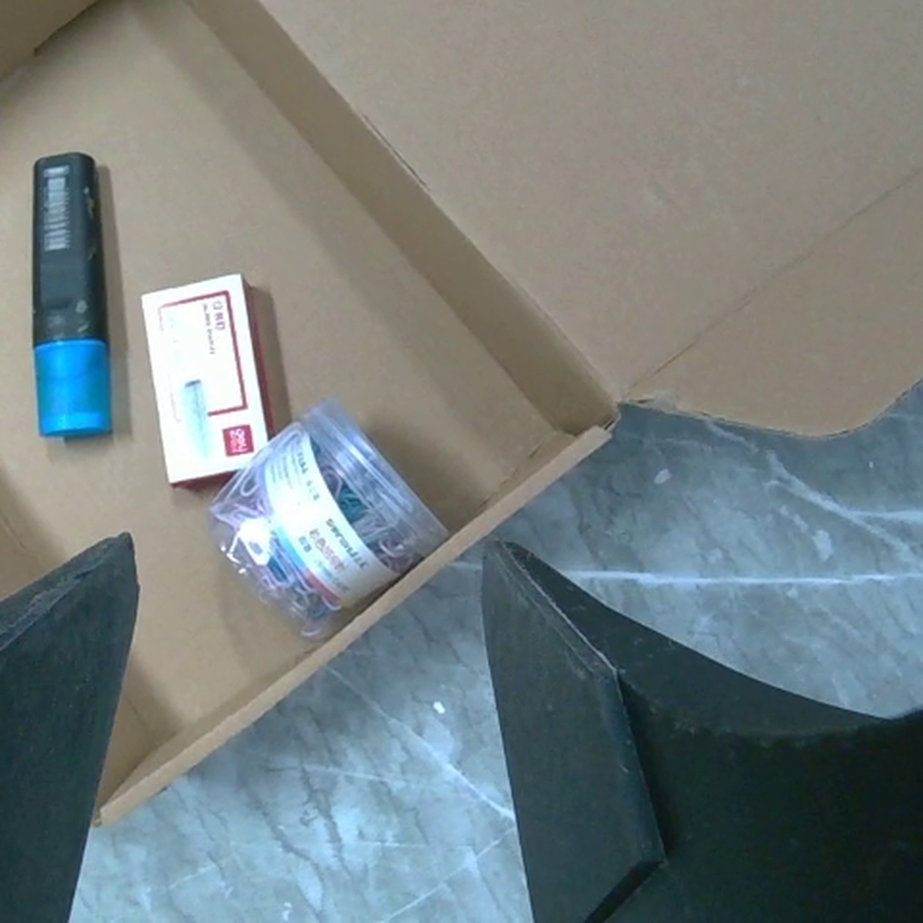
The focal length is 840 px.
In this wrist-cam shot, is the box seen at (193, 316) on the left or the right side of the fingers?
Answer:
left
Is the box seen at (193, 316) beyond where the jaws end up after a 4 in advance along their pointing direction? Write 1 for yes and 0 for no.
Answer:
1
